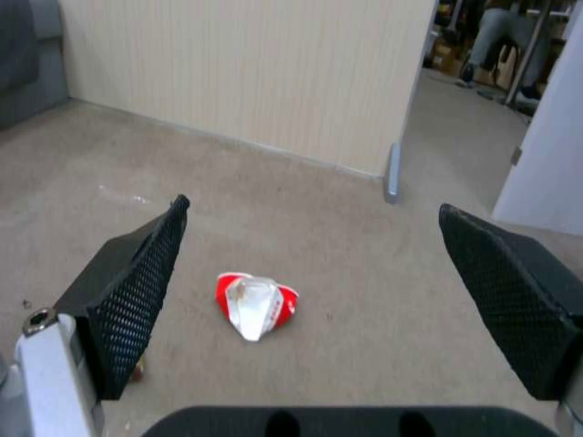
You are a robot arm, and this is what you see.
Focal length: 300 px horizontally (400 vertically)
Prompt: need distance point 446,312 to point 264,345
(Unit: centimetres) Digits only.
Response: 42

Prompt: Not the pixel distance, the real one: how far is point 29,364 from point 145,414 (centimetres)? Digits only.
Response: 44

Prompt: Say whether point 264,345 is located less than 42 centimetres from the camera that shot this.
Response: No.

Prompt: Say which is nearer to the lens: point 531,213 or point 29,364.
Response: point 29,364

